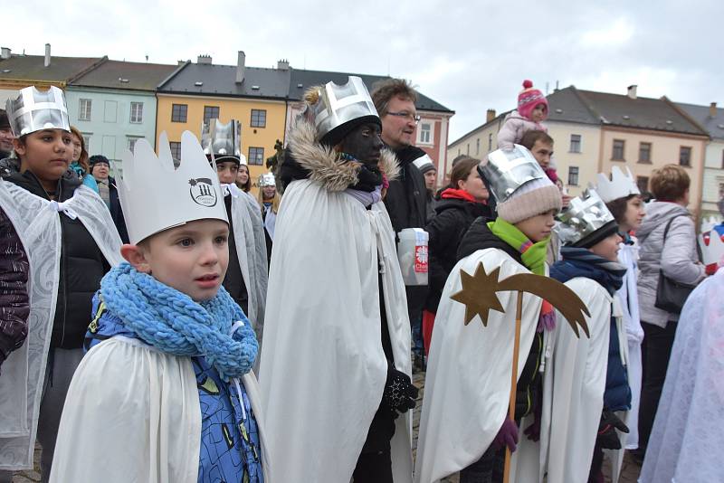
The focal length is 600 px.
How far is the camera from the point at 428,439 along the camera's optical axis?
137 inches

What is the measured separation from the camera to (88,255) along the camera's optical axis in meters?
3.20

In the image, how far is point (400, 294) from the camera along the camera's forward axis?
3.33 metres

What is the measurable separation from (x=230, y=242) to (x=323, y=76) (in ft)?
155

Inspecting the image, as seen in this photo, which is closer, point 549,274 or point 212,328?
point 212,328

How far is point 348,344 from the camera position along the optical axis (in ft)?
9.78

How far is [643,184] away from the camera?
49062 mm

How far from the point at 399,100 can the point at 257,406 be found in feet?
8.07

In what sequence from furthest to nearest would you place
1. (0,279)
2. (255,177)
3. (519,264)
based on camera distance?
(255,177)
(519,264)
(0,279)

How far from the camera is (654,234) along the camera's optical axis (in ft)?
18.0

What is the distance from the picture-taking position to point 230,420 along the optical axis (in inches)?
75.9

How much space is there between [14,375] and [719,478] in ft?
12.9

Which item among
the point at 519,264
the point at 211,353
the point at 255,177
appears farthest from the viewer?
the point at 255,177

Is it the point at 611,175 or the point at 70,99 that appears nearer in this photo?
the point at 611,175

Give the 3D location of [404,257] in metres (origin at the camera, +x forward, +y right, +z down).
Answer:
(3.61, 0.26, 0.09)

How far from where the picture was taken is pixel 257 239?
200 inches

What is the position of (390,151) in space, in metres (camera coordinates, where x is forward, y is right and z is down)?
(3.61, 0.17, -0.54)

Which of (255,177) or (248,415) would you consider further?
(255,177)

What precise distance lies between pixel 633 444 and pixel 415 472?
2.24 meters

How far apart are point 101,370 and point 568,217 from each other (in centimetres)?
327

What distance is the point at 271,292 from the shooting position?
10.5ft

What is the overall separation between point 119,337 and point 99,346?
0.19 ft

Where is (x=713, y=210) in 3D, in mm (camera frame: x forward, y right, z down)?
(51781, 30188, -2681)
